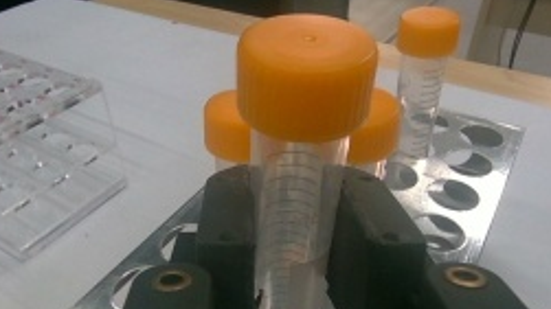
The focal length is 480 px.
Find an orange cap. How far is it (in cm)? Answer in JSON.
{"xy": [429, 23], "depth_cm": 16.2}
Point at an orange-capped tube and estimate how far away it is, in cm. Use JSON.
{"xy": [227, 128], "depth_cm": 10.4}
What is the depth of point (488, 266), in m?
0.248
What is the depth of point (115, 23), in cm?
51.7
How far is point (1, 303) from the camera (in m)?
0.237
